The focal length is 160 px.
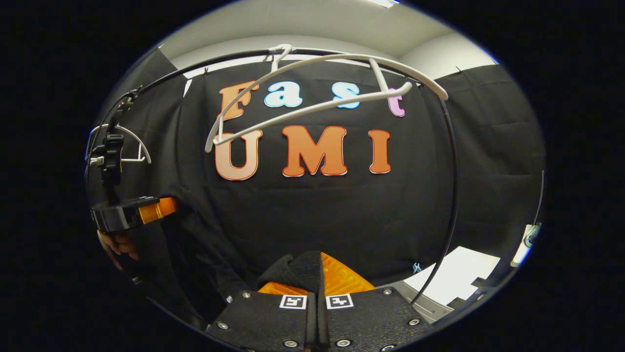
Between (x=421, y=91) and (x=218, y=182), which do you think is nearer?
(x=218, y=182)

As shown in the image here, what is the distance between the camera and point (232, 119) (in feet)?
2.76

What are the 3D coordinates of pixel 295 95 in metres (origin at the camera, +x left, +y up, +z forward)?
(0.123, 0.665, 0.932)

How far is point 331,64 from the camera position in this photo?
3.302 feet

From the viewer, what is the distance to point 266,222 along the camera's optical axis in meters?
0.80

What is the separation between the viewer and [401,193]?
0.92 meters

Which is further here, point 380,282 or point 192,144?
point 380,282

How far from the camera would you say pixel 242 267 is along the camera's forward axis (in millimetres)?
823

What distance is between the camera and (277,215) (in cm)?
80.9

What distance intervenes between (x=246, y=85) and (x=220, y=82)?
229 mm

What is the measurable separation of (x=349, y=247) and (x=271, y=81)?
1.41 m

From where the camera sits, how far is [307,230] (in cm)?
83.2

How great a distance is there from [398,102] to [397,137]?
42.2cm

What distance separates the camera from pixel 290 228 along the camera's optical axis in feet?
2.69

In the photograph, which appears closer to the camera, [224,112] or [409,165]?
[224,112]

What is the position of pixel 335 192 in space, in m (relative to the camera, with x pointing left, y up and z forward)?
(-0.119, -0.082, 0.848)

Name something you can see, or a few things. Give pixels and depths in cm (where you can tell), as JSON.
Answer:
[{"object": "bare white hanger", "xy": [317, 98]}, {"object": "black rail", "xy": [455, 161]}, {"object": "black garment", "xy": [200, 239], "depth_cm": 69.8}]

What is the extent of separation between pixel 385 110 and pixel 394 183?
2.072ft
